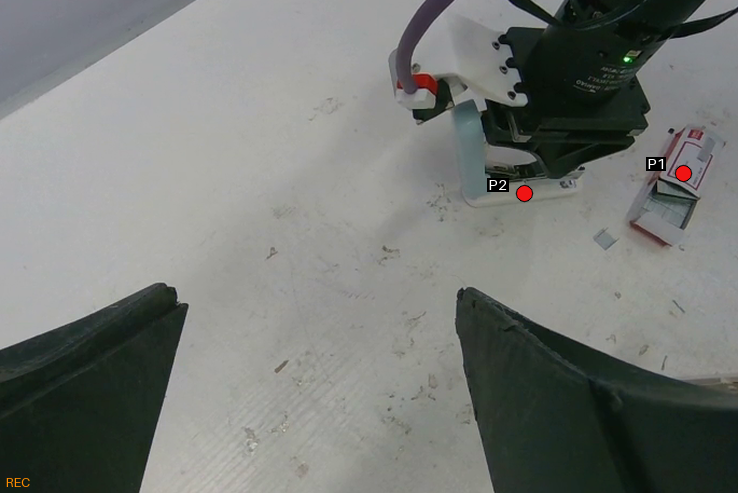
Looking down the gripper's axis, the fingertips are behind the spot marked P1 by 22.1 centimetres.
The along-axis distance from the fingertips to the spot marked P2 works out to 20.8 centimetres.
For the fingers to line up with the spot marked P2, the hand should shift 17.0 centimetres to the right.
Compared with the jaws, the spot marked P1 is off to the right.
